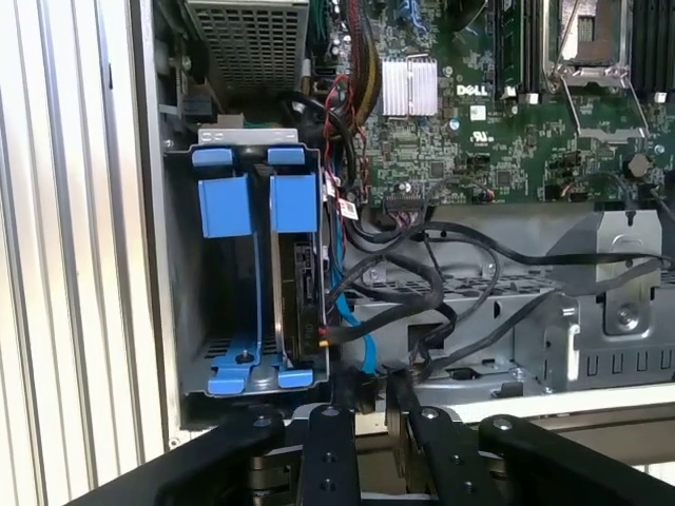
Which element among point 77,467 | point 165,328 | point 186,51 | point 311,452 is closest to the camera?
point 311,452

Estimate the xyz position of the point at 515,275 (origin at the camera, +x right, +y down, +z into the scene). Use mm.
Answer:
(151, 14, 354)

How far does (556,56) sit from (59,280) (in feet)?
1.439

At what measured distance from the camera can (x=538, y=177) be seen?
1.167 ft

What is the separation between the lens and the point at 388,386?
0.149 m

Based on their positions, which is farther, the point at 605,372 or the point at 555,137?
the point at 555,137

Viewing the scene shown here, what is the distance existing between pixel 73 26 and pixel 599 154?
0.438 m

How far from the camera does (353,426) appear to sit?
0.112 m

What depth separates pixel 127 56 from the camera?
31.7 centimetres

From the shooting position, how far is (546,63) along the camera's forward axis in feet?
1.128

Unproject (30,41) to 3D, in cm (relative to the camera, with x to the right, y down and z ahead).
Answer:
(-22.6, -16.0, 30.4)

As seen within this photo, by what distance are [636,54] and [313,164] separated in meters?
0.336

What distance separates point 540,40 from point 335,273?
265mm

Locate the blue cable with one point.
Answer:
(369, 354)

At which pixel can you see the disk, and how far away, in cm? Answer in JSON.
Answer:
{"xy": [297, 286], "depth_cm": 20.0}

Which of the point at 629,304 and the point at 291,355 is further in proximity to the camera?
the point at 629,304

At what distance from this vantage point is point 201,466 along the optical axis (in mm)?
93

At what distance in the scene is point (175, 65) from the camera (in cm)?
19.5

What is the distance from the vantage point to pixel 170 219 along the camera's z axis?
182 millimetres
